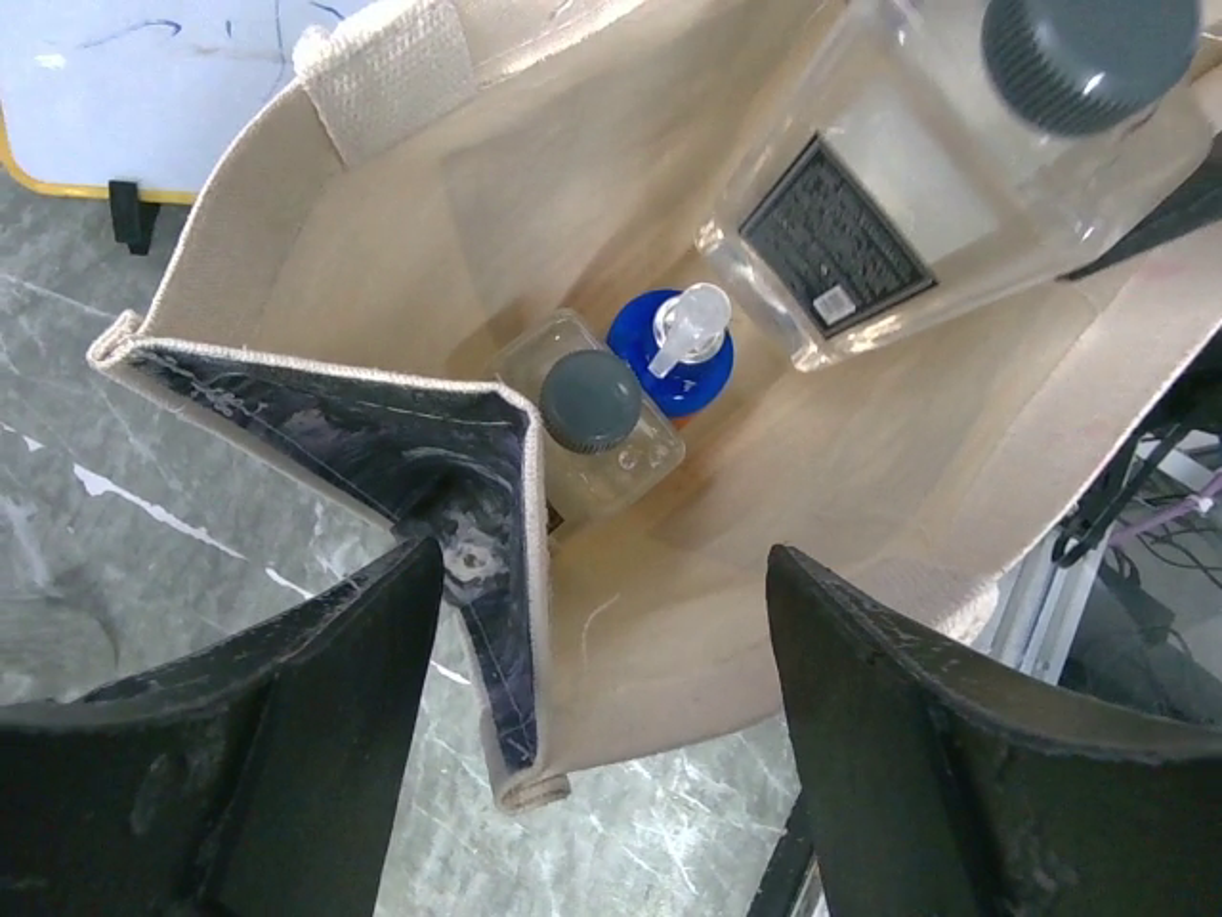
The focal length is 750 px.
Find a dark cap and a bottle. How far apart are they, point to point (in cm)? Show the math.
Dark cap: pixel (592, 396), depth ≈ 25.7 cm
Bottle: pixel (961, 151), depth ≈ 16.0 cm
Difference across the image ≈ 9.3 cm
Depth difference = 25.7 - 16.0 = 9.7 cm
Total distance = sqrt(difference across the image^2 + depth difference^2) = sqrt(9.3^2 + 9.7^2) = 13.4 cm
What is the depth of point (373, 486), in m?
0.314
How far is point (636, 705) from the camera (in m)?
0.158
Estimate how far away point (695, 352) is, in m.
0.278
